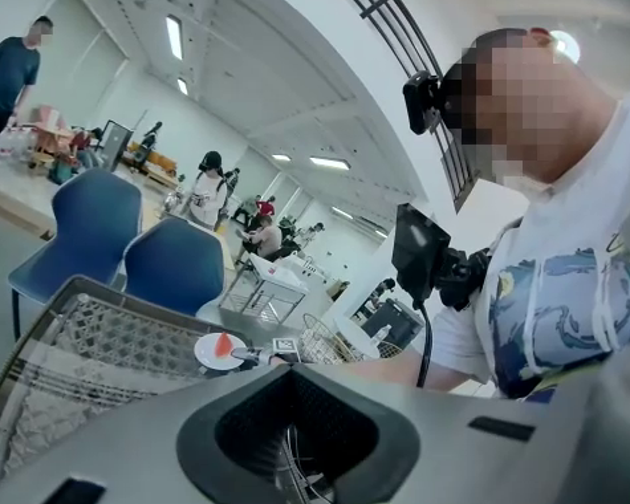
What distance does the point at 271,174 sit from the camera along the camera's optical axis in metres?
5.827

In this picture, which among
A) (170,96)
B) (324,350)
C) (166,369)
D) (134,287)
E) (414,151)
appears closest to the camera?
(166,369)

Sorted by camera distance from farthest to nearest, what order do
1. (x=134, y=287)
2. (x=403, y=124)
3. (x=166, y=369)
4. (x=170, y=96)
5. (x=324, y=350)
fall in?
(x=170, y=96) → (x=403, y=124) → (x=324, y=350) → (x=134, y=287) → (x=166, y=369)

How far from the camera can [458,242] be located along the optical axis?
290.6cm

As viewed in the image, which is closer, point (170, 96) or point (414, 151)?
point (414, 151)

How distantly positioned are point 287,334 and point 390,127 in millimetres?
2430

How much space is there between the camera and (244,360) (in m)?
0.517

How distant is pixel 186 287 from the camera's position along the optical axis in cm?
75.3

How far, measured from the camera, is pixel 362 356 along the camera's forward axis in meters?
1.470

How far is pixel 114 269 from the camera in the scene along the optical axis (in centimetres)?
65.2

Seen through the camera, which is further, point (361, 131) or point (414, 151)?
point (361, 131)

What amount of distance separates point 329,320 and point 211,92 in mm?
5356

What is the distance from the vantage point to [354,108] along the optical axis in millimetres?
2026

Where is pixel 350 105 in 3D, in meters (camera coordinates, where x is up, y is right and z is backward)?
(1.685, 0.453, -2.071)

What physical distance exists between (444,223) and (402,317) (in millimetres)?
1742

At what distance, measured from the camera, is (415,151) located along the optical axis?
2.003m

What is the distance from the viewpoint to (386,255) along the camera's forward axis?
105.59 inches

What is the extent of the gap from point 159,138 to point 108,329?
20.474ft

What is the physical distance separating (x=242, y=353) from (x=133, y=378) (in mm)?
277

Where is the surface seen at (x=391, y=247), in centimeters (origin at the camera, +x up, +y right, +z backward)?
(6.9, 104.0, -268.7)

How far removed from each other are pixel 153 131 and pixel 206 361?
6029 millimetres

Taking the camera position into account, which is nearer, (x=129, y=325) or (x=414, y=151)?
(x=129, y=325)

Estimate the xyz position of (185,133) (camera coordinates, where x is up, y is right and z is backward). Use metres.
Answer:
(3.383, -3.448, -4.430)
